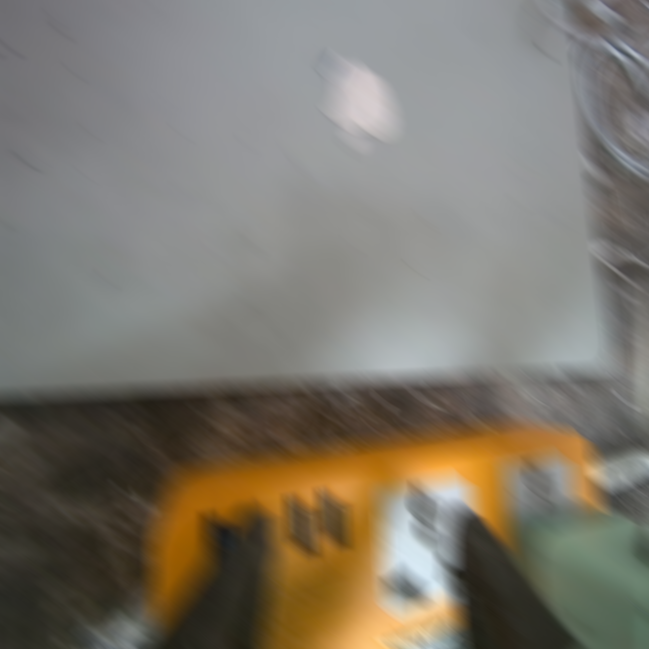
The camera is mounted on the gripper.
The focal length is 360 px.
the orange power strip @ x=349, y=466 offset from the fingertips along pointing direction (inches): 0.8
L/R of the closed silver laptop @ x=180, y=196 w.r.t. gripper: left
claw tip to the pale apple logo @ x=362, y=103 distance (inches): 5.7
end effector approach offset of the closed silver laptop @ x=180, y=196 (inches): 2.3
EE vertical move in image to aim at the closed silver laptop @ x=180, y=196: up
